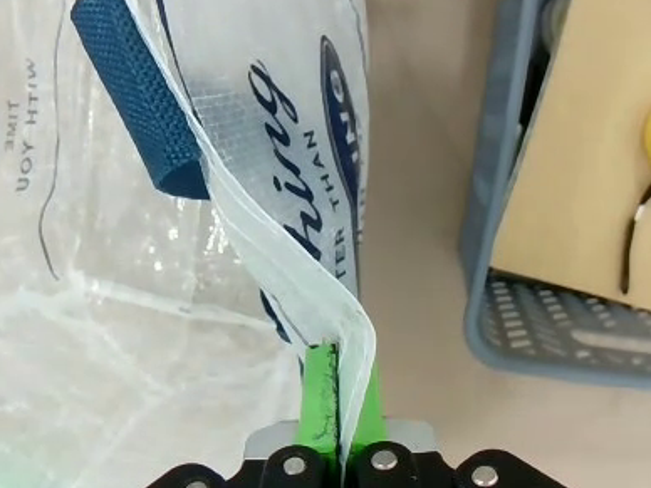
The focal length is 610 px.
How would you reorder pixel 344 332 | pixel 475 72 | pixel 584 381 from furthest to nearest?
pixel 475 72 > pixel 584 381 > pixel 344 332

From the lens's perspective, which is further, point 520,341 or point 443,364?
point 443,364

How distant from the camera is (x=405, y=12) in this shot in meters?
0.367

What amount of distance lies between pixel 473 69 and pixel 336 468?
320 mm

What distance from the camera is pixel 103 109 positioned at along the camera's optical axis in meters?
0.367

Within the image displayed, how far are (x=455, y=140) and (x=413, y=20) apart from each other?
8.1 cm

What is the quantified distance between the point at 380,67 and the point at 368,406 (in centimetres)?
29.8

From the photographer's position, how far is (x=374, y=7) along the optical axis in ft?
1.208

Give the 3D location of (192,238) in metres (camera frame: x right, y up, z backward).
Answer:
(-0.086, 0.003, -0.385)

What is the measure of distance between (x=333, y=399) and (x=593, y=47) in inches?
10.38

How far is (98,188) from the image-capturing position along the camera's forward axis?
0.375 meters

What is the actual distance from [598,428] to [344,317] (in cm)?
35.8

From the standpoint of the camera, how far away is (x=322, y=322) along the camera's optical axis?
0.130 m

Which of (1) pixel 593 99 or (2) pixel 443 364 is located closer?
(1) pixel 593 99

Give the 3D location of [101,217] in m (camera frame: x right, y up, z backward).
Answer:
(-0.146, 0.016, -0.378)

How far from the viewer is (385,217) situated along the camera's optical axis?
393mm

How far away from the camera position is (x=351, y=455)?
103mm

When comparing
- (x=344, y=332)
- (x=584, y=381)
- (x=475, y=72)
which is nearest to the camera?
(x=344, y=332)

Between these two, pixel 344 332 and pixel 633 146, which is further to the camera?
pixel 633 146

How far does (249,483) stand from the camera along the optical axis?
0.316 feet

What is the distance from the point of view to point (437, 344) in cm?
40.4

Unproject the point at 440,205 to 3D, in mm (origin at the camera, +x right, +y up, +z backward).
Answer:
(74, 25, -388)

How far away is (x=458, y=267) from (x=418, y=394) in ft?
0.309
